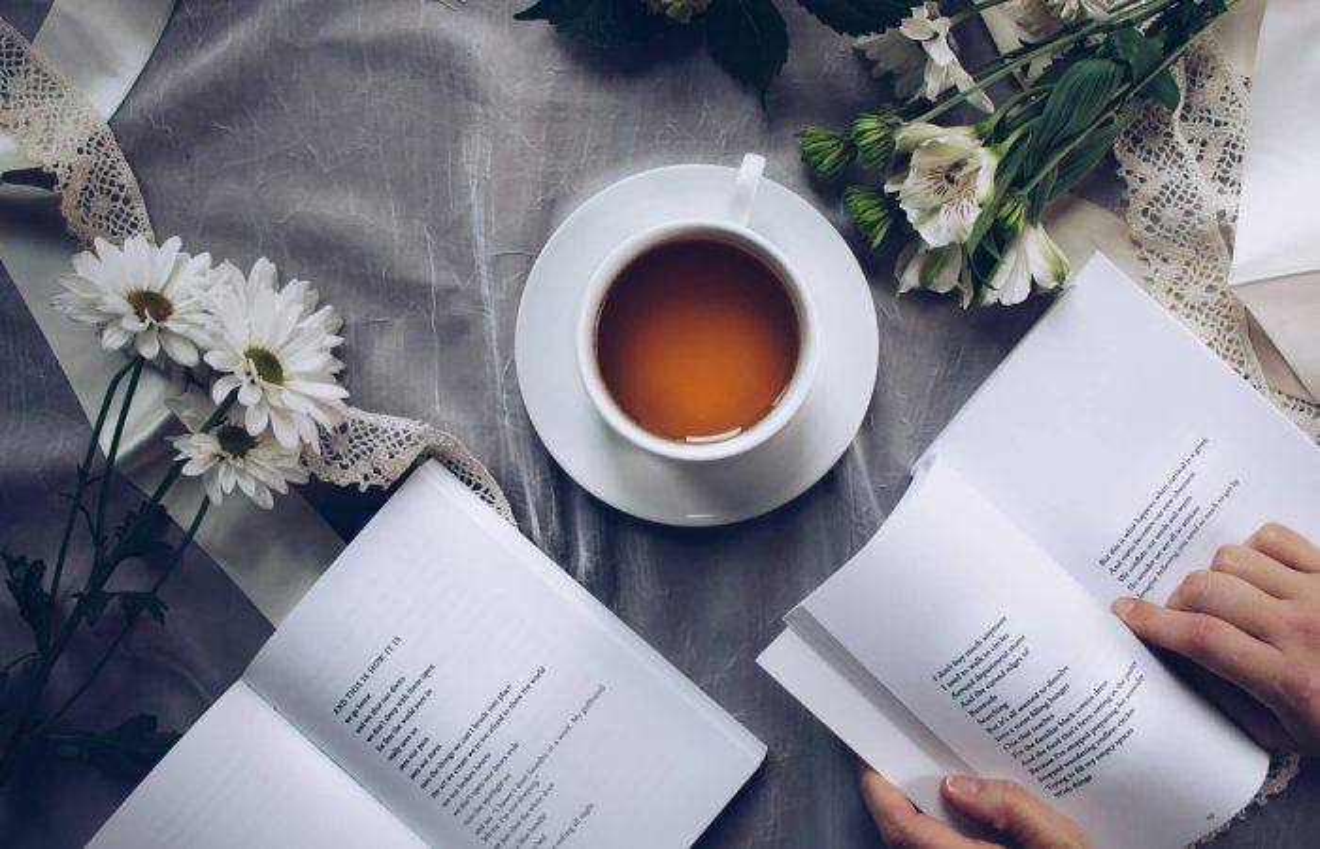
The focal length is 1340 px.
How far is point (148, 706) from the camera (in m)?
0.57
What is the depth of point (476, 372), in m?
0.57
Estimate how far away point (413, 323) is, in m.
0.57
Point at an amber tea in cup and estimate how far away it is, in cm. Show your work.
Location: (696, 340)
Opposite edges: (604, 382), (791, 297)
Size in pixels = sqrt((791 - 604)^2 + (382 - 297)^2) = 205 px
True size: about 8.4 cm
Depth = focal length * true size / size in pixels = 1340 * 8.4 / 205 = 54.9 cm
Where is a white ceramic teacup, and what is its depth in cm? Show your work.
Location: (702, 233)
Opposite edges: (668, 455), (751, 153)
Size in pixels = sqrt((751 - 668)^2 + (455 - 153)^2) = 313 px
True size: about 12.0 cm
Depth = focal length * true size / size in pixels = 1340 * 12.0 / 313 = 51.4 cm
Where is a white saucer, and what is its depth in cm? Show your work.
Location: (681, 478)
Opposite edges: (519, 316), (870, 391)
Size in pixels = sqrt((870 - 519)^2 + (391 - 316)^2) = 359 px
True size: about 14.7 cm
Depth = focal length * true size / size in pixels = 1340 * 14.7 / 359 = 54.9 cm
